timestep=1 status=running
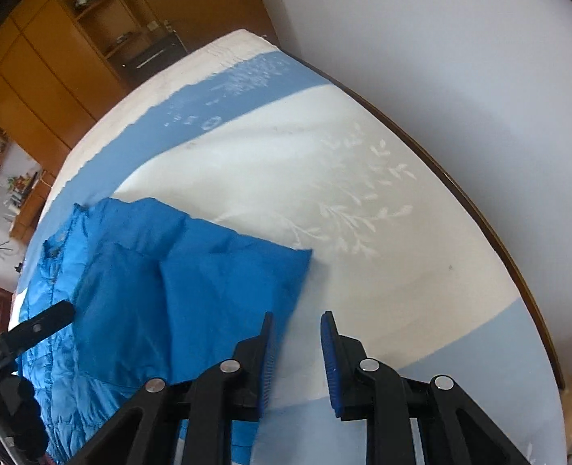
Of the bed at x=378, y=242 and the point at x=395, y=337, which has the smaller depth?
The point at x=395, y=337
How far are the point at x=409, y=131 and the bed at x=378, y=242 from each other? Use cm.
108.6 cm
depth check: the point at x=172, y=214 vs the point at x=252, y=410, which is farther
The point at x=172, y=214
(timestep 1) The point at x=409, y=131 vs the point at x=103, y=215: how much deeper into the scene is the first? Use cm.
70.9 cm
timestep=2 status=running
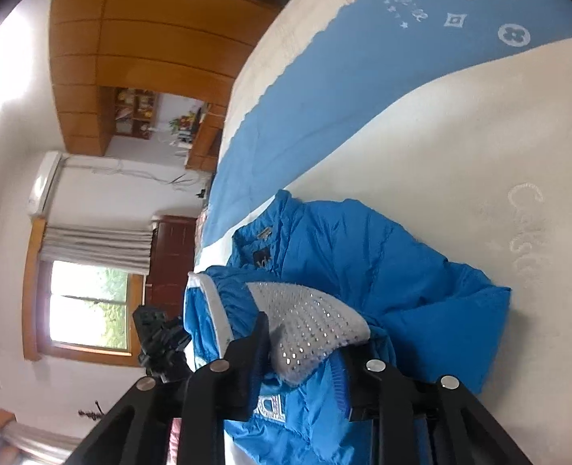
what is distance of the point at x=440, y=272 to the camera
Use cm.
12.4 cm
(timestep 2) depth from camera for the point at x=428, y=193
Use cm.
15.2 cm
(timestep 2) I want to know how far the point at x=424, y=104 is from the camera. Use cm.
15.8 cm
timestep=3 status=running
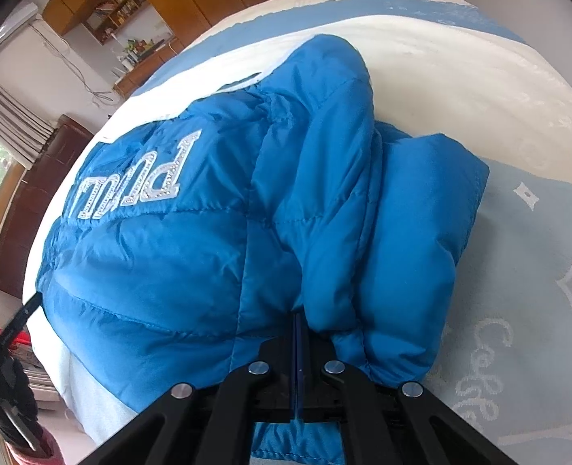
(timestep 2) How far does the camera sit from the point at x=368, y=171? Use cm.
20.8 cm
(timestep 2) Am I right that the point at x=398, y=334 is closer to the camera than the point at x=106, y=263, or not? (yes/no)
Yes
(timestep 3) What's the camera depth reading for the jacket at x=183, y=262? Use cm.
11.7 cm
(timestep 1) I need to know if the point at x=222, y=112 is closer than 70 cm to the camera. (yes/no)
Yes
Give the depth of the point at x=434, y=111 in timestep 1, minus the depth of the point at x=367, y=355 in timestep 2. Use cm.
65.1 cm
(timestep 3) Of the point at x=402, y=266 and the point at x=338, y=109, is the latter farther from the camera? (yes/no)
Yes
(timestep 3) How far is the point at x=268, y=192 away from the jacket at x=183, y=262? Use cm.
5.6 cm
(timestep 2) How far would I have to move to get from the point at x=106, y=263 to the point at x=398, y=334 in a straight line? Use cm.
287.0 cm
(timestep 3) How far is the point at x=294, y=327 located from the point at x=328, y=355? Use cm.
2.2 cm
